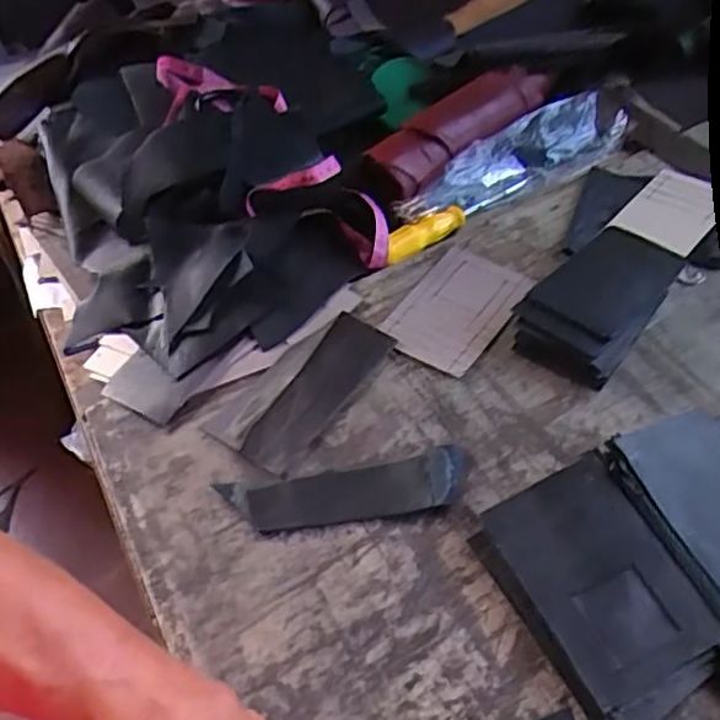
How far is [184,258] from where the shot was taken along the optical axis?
660 millimetres

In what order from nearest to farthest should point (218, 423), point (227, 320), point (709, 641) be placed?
point (709, 641) < point (218, 423) < point (227, 320)

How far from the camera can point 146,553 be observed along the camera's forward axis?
0.50m

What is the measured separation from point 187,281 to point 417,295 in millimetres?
211

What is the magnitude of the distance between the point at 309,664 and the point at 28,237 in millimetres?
584

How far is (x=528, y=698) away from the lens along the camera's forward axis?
41.8 centimetres

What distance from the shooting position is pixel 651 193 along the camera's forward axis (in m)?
0.70

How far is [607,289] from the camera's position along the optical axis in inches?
22.86

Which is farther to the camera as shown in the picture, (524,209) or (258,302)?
(524,209)

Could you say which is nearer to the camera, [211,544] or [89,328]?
[211,544]

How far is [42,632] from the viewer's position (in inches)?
12.41

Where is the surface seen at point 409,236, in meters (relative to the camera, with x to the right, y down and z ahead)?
(0.048, -0.119, 0.681)

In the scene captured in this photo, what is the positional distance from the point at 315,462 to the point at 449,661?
0.566ft

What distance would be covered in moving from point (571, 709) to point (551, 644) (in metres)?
0.04

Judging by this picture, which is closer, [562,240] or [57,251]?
[562,240]

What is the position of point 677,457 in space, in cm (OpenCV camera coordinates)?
(22.1, 6.8, 49.3)

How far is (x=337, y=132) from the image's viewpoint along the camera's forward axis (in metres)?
0.78

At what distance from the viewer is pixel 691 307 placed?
1.985ft

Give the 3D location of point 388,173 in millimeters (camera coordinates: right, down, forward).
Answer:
(29, -187, 711)

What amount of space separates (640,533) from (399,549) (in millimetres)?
156

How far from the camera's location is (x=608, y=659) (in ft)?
1.37

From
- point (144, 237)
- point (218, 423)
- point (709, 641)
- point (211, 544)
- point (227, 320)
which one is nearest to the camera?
point (709, 641)

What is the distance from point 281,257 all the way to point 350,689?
388 millimetres
